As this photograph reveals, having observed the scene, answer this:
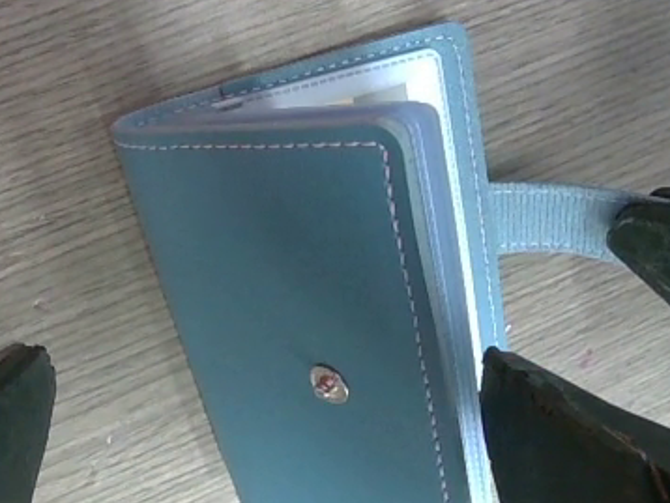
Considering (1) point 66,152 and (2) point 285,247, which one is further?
(1) point 66,152

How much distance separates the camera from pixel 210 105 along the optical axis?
16.1 cm

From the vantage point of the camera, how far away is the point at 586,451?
10.1 cm

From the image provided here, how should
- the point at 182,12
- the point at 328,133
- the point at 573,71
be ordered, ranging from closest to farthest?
1. the point at 328,133
2. the point at 182,12
3. the point at 573,71

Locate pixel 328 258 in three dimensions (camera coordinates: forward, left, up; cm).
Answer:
(12.6, 0.1, -0.1)

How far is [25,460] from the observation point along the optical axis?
0.127m

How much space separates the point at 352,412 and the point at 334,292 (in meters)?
0.027

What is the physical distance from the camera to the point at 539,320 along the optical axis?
0.223 meters

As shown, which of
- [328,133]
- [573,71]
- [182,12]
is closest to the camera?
[328,133]

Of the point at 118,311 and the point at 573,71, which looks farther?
the point at 573,71

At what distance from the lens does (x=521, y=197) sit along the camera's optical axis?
0.630 feet

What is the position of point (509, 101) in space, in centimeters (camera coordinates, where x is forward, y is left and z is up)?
(19.4, -4.5, 3.8)

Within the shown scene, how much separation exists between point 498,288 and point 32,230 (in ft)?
0.388

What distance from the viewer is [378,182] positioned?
111mm

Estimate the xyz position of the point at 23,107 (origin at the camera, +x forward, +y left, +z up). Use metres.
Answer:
(0.152, 0.066, 0.031)

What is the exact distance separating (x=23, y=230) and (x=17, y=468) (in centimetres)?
5.8

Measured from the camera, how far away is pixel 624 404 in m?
0.249

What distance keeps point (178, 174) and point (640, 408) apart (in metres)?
0.186

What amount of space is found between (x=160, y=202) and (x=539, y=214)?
0.319 ft

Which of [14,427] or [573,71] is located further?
[573,71]

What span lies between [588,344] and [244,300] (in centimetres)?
13.2

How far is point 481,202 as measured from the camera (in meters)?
0.186

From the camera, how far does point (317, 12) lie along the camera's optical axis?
16.8cm
